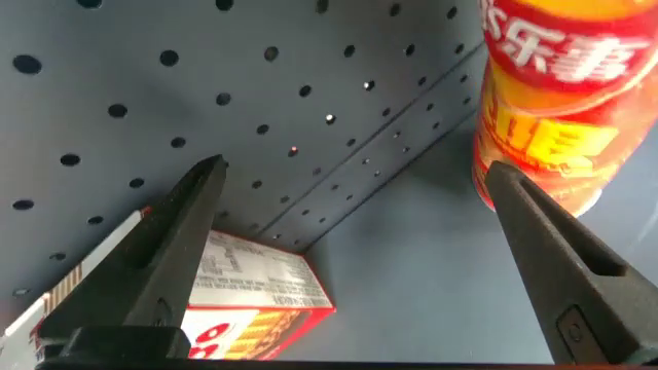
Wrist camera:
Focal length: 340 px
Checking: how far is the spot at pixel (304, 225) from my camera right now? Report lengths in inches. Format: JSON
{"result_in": 9}
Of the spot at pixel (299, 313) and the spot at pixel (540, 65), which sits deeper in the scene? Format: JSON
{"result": "spot at pixel (299, 313)"}
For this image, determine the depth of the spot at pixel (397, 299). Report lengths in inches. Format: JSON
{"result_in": 8}
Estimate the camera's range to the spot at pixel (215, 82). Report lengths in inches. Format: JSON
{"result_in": 5}
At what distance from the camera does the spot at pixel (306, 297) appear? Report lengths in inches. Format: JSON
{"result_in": 8}
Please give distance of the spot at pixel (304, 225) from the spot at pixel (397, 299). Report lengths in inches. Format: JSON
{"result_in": 3}
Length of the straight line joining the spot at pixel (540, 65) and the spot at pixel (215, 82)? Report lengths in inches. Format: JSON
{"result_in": 4}
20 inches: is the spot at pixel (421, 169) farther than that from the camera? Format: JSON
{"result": false}
